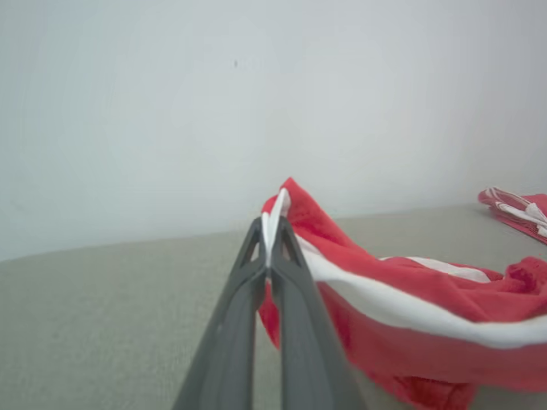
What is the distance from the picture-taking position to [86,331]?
10.08 inches

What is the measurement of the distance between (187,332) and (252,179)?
37.4 cm

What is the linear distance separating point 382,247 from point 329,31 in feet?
1.31

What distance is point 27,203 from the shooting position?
19.32 inches

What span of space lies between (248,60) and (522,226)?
56.9cm

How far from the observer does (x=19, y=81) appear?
0.42 m

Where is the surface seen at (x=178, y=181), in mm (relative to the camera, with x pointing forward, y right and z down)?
(549, -188, -47)

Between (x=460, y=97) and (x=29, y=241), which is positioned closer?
(x=29, y=241)

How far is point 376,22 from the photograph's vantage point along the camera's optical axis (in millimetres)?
526

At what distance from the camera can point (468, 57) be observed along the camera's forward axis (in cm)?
60.2

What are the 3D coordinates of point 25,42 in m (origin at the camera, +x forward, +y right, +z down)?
(0.406, -0.382, -0.252)

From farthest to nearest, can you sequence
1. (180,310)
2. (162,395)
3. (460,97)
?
(460,97), (180,310), (162,395)

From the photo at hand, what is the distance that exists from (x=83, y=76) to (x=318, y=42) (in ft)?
1.34

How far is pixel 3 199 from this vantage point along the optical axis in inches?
18.79

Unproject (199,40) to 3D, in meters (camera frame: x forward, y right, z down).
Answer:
(0.466, -0.124, -0.276)

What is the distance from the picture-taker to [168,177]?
54.1cm

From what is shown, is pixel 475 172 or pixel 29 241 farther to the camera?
pixel 475 172

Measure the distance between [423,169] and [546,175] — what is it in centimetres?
45.4

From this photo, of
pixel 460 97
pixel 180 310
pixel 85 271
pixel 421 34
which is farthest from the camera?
pixel 460 97

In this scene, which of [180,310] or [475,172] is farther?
[475,172]

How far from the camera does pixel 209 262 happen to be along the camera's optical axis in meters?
0.37

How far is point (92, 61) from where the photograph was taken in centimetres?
43.9

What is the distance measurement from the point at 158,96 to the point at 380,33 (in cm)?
43.1
